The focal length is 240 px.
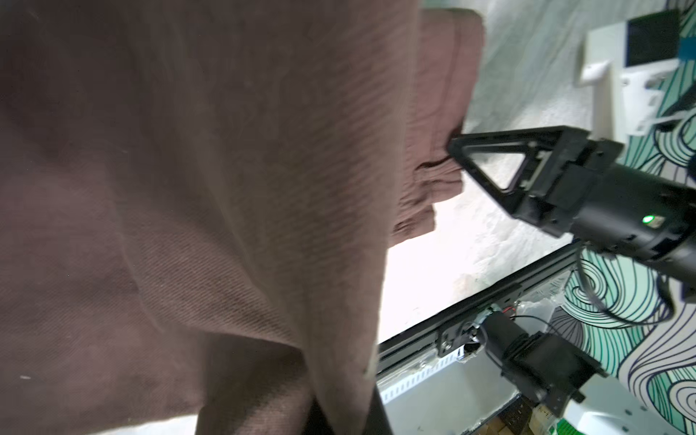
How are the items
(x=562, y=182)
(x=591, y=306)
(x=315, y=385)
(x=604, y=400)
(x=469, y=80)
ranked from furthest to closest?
(x=591, y=306) > (x=604, y=400) > (x=469, y=80) > (x=562, y=182) > (x=315, y=385)

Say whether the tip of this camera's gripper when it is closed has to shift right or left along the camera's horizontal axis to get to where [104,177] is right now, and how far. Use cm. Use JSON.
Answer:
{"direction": "left", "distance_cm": 12.6}

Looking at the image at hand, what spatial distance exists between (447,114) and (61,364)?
315 mm

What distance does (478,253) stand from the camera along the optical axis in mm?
365

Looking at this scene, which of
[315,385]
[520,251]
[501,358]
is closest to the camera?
[315,385]

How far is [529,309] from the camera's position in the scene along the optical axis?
0.51m

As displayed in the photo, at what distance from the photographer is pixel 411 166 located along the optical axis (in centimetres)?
21.7

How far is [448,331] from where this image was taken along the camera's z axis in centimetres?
39.4

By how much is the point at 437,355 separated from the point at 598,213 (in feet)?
1.08

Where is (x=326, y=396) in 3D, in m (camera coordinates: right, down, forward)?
(-0.005, 0.046, 0.070)

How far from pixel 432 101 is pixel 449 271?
237 millimetres

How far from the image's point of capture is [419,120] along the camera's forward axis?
0.20 meters

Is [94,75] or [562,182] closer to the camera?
[94,75]

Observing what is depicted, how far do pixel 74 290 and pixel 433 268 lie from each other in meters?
0.34

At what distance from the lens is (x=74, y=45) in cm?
11.1

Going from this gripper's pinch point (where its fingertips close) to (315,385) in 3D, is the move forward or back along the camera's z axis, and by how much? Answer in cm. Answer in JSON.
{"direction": "back", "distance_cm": 2.2}

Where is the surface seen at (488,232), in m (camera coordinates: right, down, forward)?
(0.212, 0.011, 0.355)

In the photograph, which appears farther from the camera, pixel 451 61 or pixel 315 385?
pixel 451 61

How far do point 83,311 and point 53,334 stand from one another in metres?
0.02

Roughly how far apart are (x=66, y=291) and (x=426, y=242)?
31.0cm

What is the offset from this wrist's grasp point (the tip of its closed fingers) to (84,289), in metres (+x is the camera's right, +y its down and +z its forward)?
(-0.153, -0.015, 0.051)

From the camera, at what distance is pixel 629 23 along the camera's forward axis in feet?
0.54

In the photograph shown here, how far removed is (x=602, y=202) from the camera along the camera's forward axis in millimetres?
168

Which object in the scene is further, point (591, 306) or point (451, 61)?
point (591, 306)

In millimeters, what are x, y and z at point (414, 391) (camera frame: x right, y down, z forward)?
(130, 284, 443)

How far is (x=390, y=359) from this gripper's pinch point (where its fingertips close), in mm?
317

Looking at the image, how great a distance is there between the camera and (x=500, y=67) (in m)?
0.25
